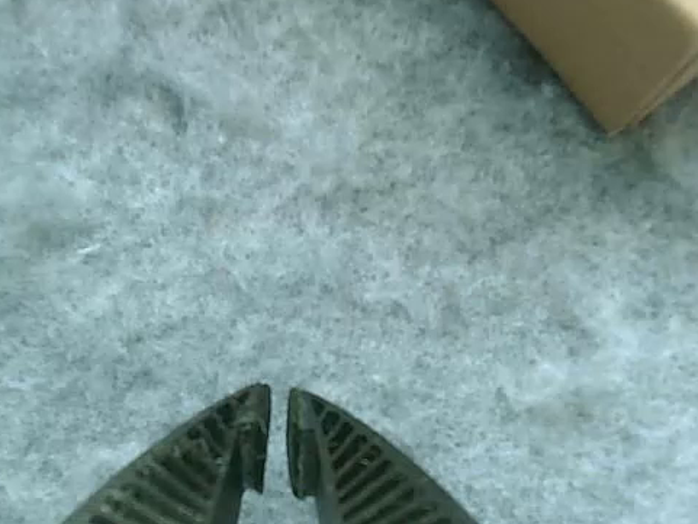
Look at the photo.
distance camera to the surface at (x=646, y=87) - 12 centimeters.
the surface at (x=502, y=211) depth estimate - 14 centimeters.
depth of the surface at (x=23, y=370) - 14 centimeters.
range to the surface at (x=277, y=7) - 15 centimeters.
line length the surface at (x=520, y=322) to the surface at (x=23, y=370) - 11 centimeters.
